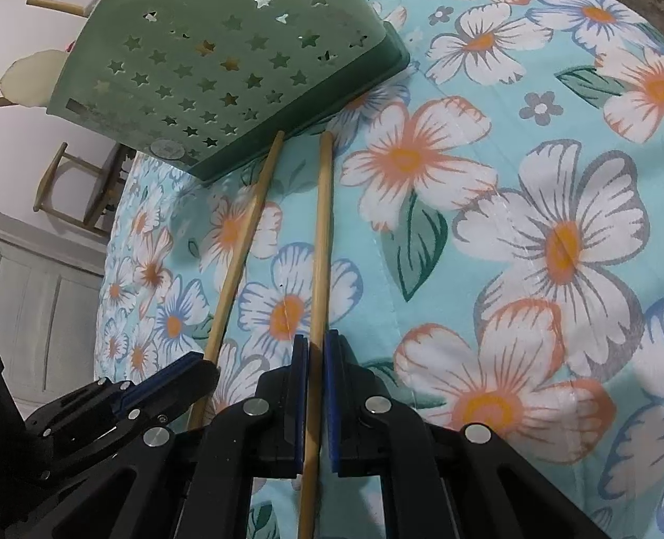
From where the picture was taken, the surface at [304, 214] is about 5.9 inches away.
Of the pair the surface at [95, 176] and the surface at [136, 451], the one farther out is the surface at [95, 176].
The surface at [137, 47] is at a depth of 4.1 inches.
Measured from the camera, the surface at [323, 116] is 6.4 inches away.
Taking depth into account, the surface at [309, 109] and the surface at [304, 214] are 2.6 inches apart.
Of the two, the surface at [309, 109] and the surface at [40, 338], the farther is the surface at [40, 338].
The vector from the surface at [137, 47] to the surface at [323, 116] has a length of 4.2 inches.
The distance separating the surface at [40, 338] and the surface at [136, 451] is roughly 71.2 inches.
